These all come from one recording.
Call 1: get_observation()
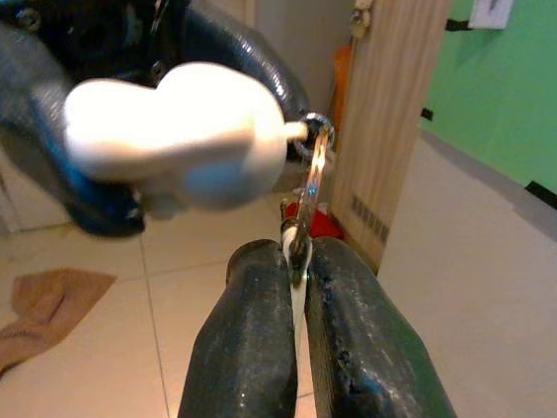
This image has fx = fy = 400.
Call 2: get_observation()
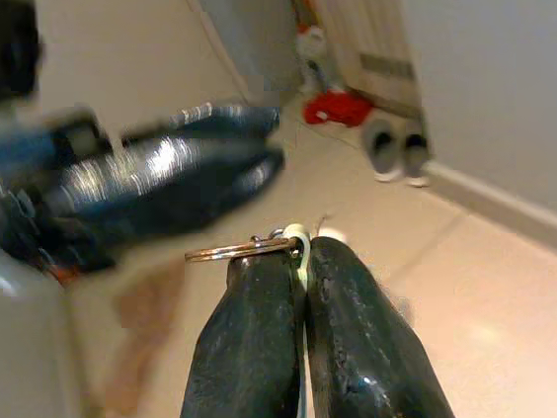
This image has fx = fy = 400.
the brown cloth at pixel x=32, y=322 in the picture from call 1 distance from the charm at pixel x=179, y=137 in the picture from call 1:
1253 mm
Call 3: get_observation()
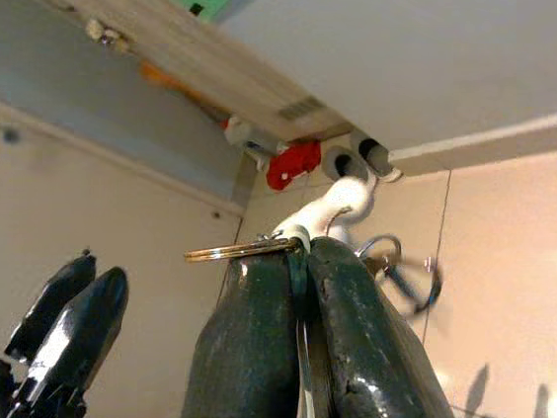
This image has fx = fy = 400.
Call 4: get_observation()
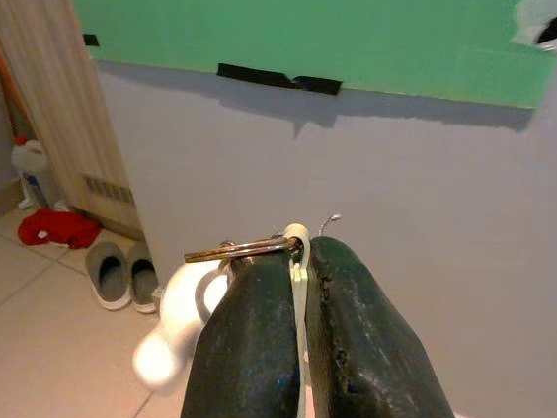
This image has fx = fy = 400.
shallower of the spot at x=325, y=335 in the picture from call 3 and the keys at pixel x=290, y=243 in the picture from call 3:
The spot at x=325, y=335 in the picture from call 3
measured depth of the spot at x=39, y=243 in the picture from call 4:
1135 mm
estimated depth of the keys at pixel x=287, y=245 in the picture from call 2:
88 mm
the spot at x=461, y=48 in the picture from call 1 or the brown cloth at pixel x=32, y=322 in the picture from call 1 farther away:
The brown cloth at pixel x=32, y=322 in the picture from call 1
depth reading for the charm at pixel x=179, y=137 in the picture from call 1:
63 mm
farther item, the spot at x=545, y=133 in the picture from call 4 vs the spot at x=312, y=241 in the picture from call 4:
The spot at x=545, y=133 in the picture from call 4
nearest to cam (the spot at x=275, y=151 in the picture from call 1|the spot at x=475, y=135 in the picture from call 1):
The spot at x=275, y=151 in the picture from call 1
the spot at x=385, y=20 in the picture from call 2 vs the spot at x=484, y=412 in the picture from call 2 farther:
The spot at x=385, y=20 in the picture from call 2
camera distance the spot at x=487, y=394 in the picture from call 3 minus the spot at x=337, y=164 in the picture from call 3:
-403 mm
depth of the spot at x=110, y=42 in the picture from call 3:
1046 mm
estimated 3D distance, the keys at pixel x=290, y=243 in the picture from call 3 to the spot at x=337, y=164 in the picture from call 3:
1074 mm
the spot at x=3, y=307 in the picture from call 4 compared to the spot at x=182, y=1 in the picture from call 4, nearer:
The spot at x=182, y=1 in the picture from call 4
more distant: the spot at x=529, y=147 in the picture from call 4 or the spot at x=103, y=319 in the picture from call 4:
The spot at x=103, y=319 in the picture from call 4
